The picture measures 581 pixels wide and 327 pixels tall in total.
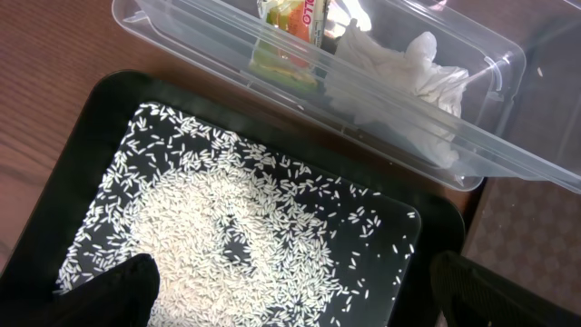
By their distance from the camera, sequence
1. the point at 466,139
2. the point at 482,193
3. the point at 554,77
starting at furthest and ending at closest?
the point at 482,193 → the point at 554,77 → the point at 466,139

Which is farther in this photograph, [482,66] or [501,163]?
[482,66]

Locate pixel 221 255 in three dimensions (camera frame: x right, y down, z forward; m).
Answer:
(-0.054, 0.070, 0.225)

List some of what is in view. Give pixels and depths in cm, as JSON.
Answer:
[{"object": "black tray", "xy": [419, 280], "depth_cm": 23.1}]

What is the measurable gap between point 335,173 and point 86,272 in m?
0.202

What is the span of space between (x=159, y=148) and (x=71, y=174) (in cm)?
5.9

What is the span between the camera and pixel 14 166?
22.1 cm

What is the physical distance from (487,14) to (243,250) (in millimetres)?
296

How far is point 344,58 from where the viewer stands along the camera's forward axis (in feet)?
0.750

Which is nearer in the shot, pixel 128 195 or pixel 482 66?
pixel 128 195

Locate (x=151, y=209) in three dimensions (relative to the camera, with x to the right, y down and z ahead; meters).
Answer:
(-0.107, 0.034, 0.222)

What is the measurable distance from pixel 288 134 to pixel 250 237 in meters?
0.084

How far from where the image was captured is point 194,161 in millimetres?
229

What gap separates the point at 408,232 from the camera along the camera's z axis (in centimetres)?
23.9

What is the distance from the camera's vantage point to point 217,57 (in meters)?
0.231

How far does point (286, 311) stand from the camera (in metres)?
0.225

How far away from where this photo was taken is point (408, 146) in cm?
23.8

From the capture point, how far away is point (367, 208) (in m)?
0.237
